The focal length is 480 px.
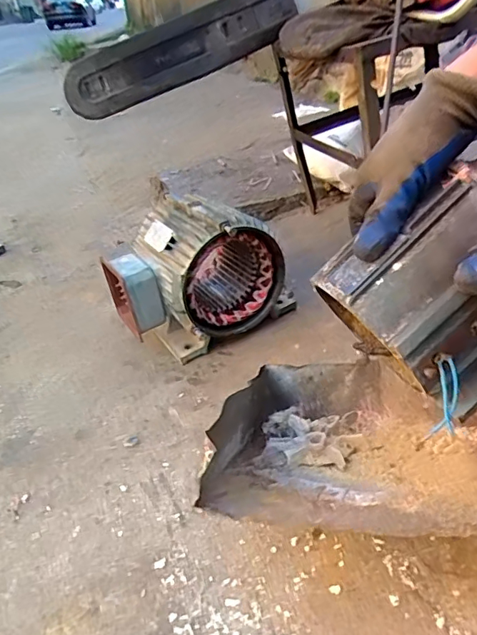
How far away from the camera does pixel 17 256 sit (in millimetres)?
1120

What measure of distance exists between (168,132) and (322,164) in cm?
67.5

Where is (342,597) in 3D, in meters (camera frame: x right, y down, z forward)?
(0.103, 0.277, 0.479)

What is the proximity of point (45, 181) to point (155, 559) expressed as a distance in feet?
3.82

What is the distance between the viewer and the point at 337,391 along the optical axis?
64.6 centimetres

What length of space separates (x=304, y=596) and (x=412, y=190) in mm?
397

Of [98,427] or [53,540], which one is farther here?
[98,427]

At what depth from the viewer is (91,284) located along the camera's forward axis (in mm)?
1015

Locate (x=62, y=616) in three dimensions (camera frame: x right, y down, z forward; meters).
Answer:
(-0.174, 0.295, 0.478)

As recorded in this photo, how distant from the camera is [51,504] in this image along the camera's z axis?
1.934ft

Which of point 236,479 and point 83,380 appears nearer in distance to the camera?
point 236,479

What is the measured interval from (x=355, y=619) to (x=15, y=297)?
2.730ft

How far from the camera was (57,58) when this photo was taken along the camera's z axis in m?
1.71

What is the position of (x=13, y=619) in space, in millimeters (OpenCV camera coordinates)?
(-222, 299, 479)

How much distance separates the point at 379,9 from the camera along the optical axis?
692 mm

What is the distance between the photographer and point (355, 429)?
62.0cm

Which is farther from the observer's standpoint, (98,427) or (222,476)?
(98,427)

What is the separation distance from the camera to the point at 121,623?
1.545 ft

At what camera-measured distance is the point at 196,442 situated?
25.90 inches

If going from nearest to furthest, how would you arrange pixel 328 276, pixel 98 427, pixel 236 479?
pixel 328 276
pixel 236 479
pixel 98 427

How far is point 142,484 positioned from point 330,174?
2.757 ft

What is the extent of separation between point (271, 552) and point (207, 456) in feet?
0.58

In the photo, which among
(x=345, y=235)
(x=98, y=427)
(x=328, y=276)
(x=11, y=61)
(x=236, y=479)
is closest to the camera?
(x=328, y=276)
